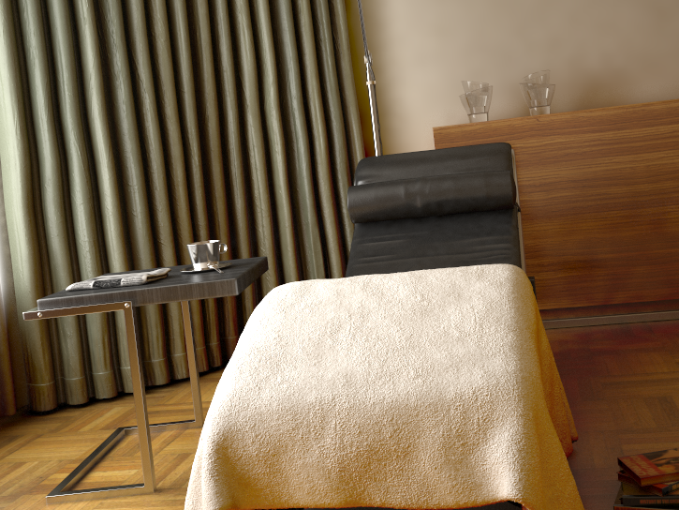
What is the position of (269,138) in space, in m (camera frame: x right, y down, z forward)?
(-0.30, -0.51, 3.59)

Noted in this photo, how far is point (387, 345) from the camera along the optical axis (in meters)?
1.61

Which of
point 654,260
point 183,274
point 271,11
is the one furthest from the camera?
point 271,11

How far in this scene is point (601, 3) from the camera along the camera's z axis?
144 inches

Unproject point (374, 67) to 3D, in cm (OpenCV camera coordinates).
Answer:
(17, -90, 392)

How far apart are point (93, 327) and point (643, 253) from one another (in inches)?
85.7

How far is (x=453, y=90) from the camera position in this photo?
12.6ft

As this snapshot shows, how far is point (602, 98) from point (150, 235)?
6.87ft

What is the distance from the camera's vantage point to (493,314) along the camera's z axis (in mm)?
1631

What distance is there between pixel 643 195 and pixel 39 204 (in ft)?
7.71

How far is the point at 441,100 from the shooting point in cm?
387

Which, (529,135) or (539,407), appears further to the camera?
(529,135)

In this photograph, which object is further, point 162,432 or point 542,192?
point 542,192

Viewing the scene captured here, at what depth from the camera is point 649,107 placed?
326 centimetres

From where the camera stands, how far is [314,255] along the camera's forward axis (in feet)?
12.0

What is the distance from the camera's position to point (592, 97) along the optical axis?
3715 mm

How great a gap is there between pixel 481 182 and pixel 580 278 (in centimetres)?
95

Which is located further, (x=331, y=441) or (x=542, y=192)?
(x=542, y=192)

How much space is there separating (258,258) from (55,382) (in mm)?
1058

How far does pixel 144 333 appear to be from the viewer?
10.7 feet

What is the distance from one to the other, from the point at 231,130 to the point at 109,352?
40.0 inches

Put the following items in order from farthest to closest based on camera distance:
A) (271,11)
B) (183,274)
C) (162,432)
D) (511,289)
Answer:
(271,11)
(162,432)
(183,274)
(511,289)

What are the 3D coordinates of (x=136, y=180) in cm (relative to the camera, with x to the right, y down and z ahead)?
(-77, -29, 320)
